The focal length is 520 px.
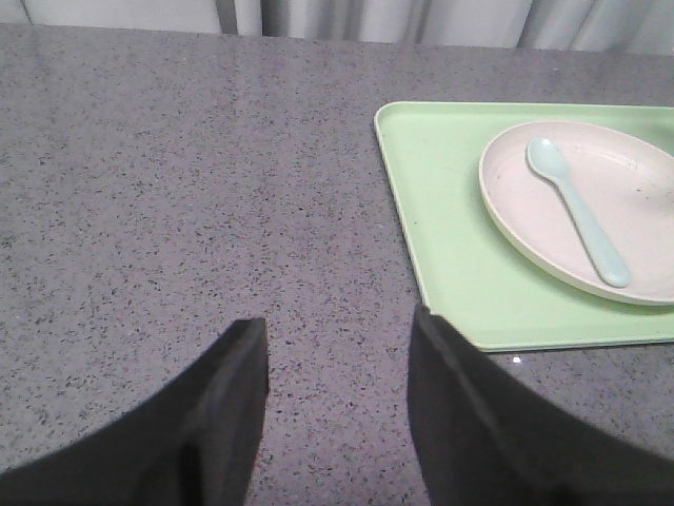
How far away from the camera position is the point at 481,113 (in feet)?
1.67

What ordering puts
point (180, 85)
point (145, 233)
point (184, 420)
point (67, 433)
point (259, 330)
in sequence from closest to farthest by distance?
point (184, 420) < point (259, 330) < point (67, 433) < point (145, 233) < point (180, 85)

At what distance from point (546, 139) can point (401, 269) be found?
0.20 metres

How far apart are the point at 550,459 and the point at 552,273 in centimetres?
31.8

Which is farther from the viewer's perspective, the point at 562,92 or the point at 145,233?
the point at 562,92

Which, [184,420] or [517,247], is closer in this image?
[184,420]

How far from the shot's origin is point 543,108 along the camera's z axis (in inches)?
20.34

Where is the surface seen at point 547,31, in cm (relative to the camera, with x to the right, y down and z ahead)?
(24.9, -23.6, 62.0)

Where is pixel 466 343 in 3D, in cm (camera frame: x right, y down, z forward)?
(2.6, 2.3, 10.3)

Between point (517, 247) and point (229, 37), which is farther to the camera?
point (229, 37)

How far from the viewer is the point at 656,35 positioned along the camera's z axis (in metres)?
0.65

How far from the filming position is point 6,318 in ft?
1.02

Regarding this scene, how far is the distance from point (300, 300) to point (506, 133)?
24.0cm

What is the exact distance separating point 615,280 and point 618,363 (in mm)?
60

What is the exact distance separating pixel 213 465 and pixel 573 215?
39.0 centimetres

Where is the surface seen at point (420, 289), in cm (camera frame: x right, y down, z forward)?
(5.5, 4.0, 34.3)

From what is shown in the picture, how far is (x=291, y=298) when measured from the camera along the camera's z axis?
34.2 cm

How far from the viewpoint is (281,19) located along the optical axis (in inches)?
22.99

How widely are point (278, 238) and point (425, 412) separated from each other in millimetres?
280

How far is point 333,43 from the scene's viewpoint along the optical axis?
58.4 centimetres

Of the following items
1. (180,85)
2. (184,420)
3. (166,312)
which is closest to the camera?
(184,420)

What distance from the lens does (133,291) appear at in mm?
334

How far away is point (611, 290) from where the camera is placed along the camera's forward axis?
1.109 ft
